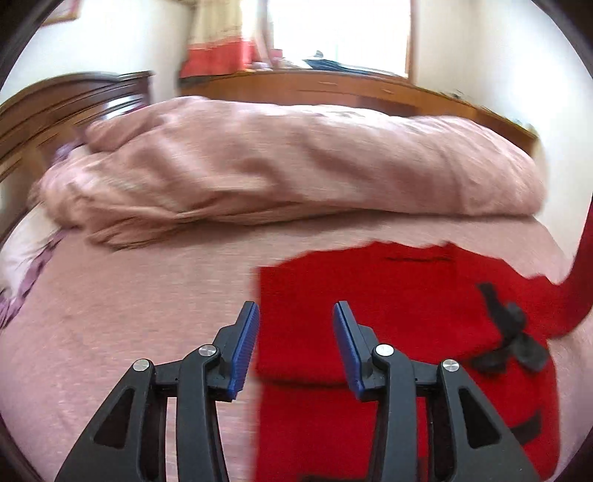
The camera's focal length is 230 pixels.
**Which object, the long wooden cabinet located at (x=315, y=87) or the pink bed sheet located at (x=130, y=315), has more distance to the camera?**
Farther: the long wooden cabinet

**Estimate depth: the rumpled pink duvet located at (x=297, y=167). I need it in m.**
0.33m.

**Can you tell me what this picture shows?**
Two black and blue gripper jaws reach over a bed where a red garment is laid out in front of a bunched pink duvet.

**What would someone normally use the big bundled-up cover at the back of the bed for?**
Keeping warm while sleeping

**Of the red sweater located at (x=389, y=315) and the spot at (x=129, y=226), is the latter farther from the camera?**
yes

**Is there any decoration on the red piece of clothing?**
Yes, it has black bow-like shapes on it.

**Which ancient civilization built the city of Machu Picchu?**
Machu Picchu was built by the Inca.

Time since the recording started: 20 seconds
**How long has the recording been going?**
20 seconds

